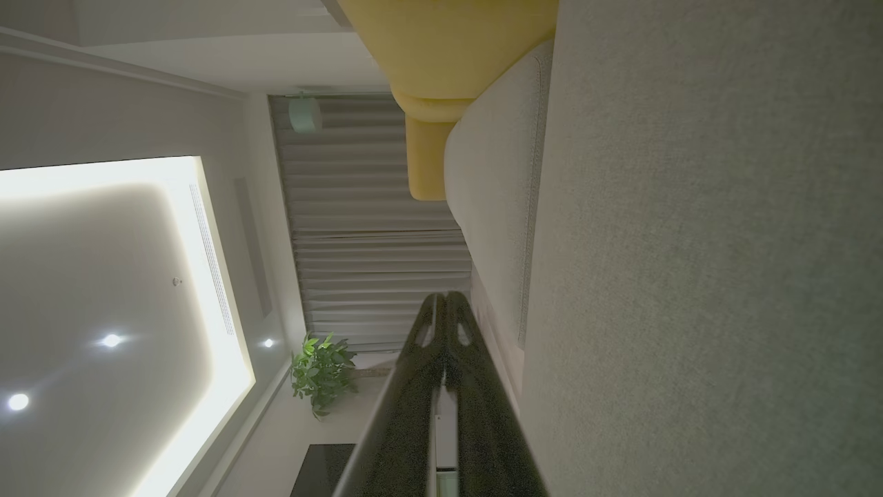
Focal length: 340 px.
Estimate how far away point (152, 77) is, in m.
2.098
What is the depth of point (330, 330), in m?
4.248
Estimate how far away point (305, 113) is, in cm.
286.9
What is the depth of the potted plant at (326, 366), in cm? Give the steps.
Real size ≈ 71.6 cm
Edges: (294, 393), (347, 350)
Size in pixels = sqrt((347 - 294)^2 + (393 - 350)^2) = 68 px
Depth = focal length * real size / size in pixels = 340 * 71.6 / 68 = 358.0 cm
